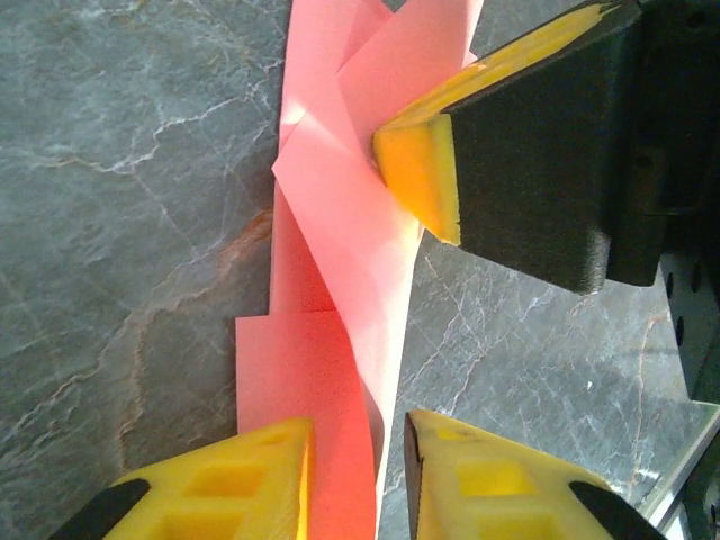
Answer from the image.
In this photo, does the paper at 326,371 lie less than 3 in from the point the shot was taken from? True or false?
false
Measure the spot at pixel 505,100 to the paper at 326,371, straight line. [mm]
Looks like 78 mm.
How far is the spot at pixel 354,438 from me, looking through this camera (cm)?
It's 11.9 cm away.
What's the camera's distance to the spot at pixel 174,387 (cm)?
9.8 cm or so.
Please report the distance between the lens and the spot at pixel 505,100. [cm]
Looks like 8.8 cm.
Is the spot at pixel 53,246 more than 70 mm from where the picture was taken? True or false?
true
